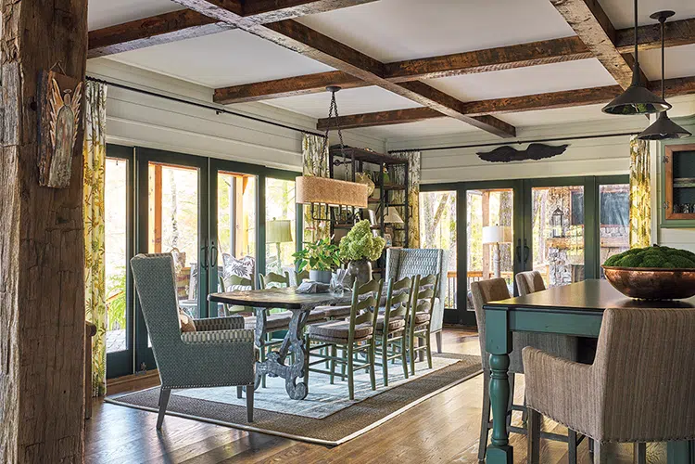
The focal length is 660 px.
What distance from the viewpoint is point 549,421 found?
438cm

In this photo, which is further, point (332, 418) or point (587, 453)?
point (332, 418)

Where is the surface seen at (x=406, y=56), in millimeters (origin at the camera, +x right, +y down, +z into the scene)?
(467, -1393, 5242)

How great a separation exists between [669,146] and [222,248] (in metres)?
4.37

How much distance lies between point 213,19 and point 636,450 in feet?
10.7

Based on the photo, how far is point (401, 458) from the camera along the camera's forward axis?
3621 mm

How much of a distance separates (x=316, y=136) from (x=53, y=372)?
566 cm

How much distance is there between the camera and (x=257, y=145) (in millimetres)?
7023

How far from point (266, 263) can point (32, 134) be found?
15.9 feet

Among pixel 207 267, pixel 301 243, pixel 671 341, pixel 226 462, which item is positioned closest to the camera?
pixel 671 341

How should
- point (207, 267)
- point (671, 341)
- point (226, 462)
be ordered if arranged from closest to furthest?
point (671, 341) → point (226, 462) → point (207, 267)

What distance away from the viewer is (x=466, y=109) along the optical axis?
7.05 meters

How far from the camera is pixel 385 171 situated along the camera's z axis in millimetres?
9195

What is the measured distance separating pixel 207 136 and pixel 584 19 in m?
3.71

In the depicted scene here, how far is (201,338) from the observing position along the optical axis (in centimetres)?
419

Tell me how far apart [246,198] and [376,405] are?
3.04 metres

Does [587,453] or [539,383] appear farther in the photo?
[587,453]

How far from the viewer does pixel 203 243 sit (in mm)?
6410

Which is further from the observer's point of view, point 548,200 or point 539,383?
point 548,200

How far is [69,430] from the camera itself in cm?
254

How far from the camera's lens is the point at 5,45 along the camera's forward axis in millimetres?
2445

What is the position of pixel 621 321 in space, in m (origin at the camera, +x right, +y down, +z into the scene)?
(0.90, 0.30, 2.18)

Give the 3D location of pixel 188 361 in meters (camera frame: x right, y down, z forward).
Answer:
(-1.00, 0.82, 4.18)
